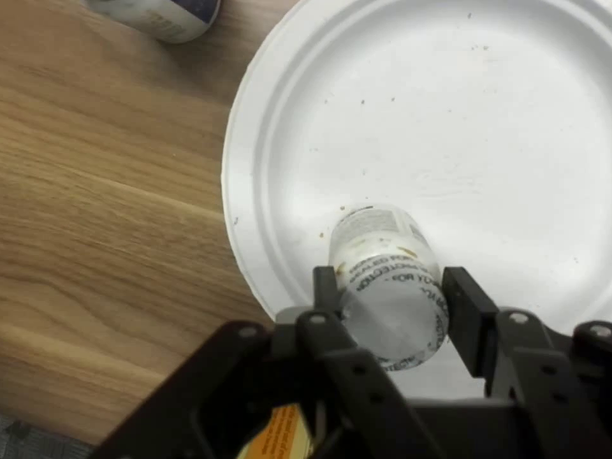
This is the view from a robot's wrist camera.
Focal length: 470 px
[INFO] the spot at column 139, row 218 z-depth: 260 mm
[INFO] the spot at column 213, row 247 z-depth: 258 mm
[INFO] the spot at column 590, row 408 z-depth: 86 mm
